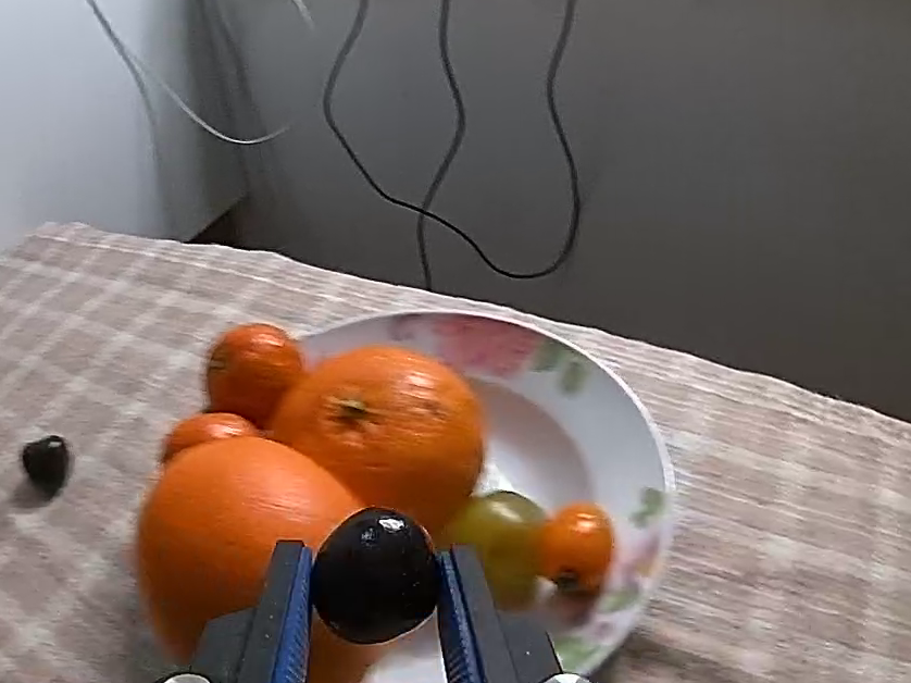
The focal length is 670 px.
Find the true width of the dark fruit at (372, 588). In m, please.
0.025
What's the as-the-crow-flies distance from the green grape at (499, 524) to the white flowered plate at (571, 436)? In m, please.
0.057
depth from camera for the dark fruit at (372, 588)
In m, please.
0.115
